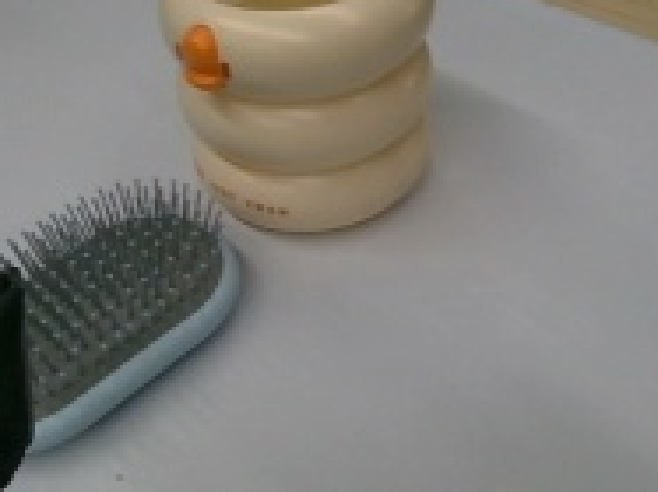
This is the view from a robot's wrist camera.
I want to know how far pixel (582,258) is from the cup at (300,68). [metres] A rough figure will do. 0.13 metres
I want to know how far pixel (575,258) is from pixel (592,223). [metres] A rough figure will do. 0.02 metres
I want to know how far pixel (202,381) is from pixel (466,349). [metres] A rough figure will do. 0.10 metres
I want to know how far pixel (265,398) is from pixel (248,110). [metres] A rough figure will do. 0.10 metres
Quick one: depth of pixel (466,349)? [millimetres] 276 millimetres
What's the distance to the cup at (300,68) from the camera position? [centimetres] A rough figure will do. 26 centimetres
